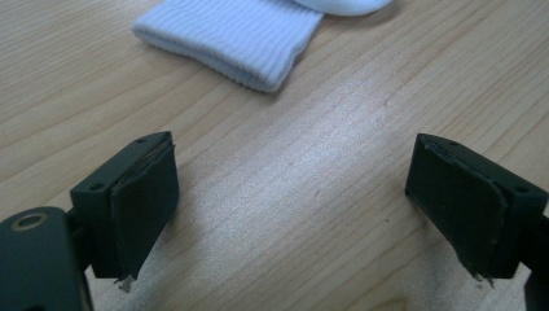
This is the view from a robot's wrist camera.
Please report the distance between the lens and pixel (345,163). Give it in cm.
10.7 centimeters
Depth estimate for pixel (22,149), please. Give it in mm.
106 millimeters
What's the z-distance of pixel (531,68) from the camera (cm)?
12.9 centimeters
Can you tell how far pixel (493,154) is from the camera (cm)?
11.0 centimeters
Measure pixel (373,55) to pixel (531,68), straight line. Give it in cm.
7.3 centimeters
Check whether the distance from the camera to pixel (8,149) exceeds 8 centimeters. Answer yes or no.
Yes
